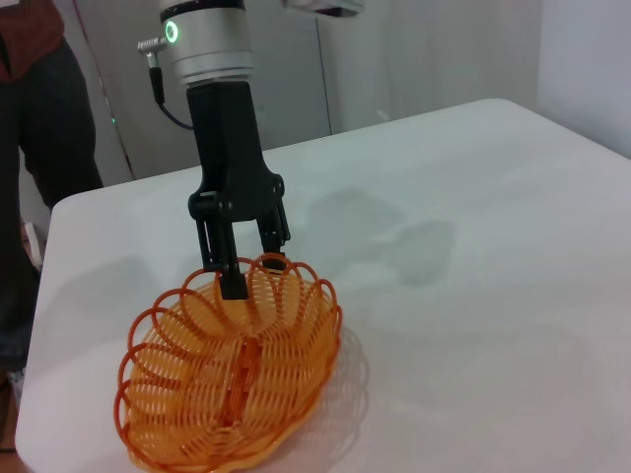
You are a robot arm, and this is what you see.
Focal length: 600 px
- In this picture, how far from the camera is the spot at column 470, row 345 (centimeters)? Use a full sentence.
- Measured from the camera, the spot at column 470, row 345 is 43.8 cm away.
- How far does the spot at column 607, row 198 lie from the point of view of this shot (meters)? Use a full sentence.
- The spot at column 607, row 198 has a depth from the camera of 0.591 m.
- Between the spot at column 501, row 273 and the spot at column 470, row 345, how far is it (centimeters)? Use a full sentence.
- The estimated distance from the spot at column 501, row 273 to the spot at column 470, row 345 is 9.5 cm.
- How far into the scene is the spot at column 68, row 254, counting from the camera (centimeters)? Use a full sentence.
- The distance between the lens and the spot at column 68, row 254 is 60.0 cm.
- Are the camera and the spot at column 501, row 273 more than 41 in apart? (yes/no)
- no
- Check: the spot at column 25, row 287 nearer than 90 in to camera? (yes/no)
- yes
